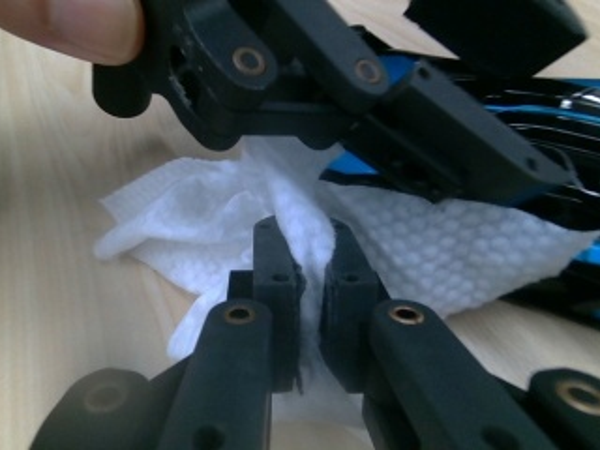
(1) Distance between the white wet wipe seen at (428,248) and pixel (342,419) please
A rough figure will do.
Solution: 41 mm
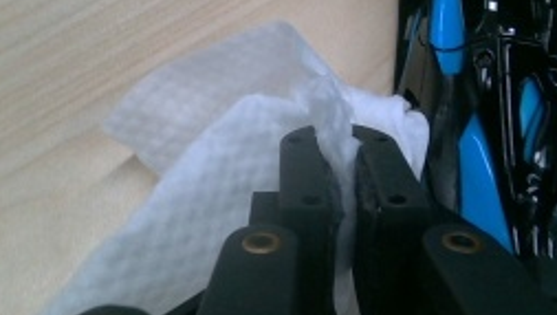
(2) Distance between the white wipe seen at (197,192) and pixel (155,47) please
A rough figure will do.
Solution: 57 mm
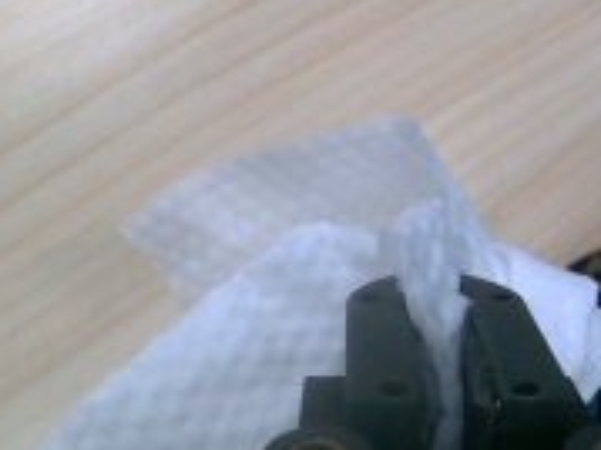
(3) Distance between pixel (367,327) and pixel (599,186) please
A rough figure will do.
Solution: 108 mm
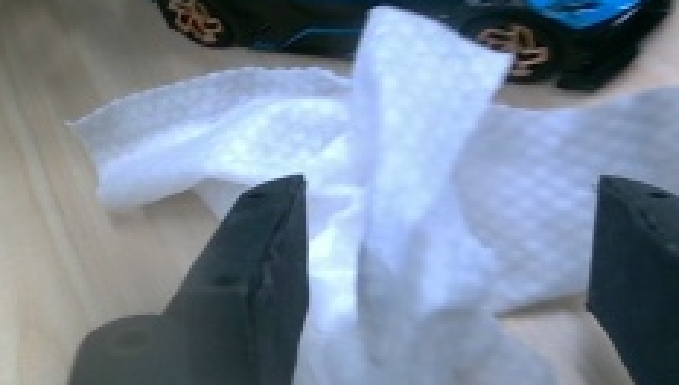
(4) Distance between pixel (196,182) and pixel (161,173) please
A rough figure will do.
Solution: 11 mm
